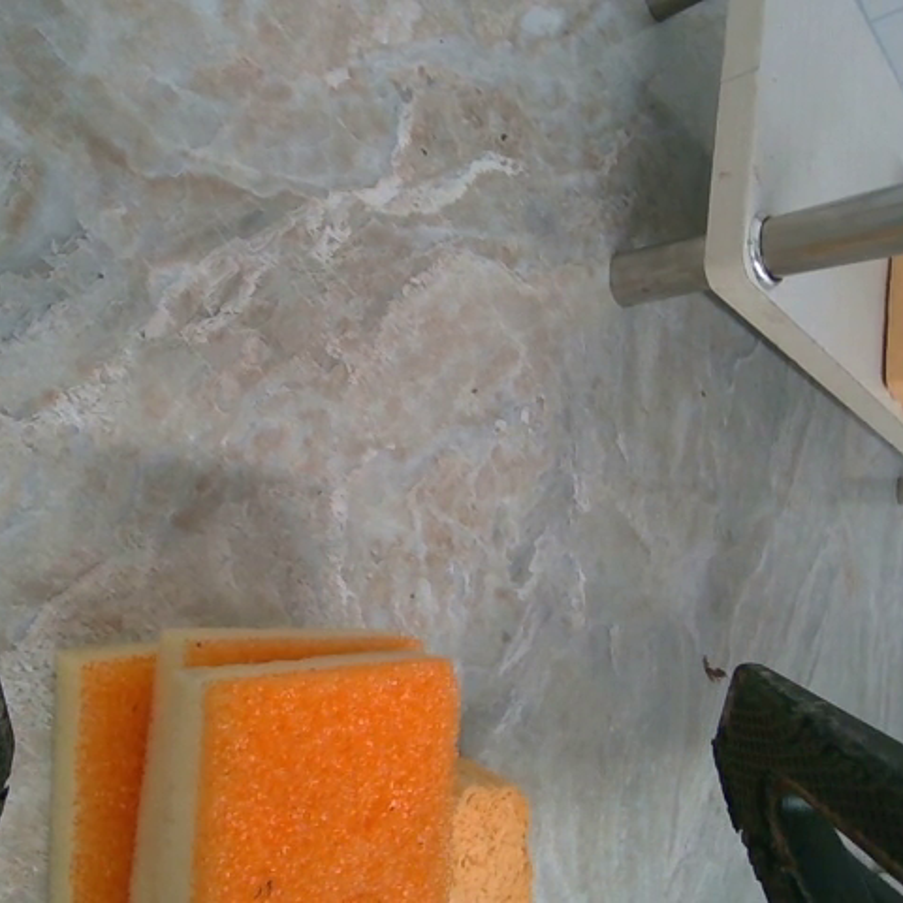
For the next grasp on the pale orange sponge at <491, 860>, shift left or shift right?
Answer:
right
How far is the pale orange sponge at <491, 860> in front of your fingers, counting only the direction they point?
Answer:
0.081 m
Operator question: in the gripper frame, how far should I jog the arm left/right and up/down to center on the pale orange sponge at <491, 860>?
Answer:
0.043 m to the right, 0.153 m down
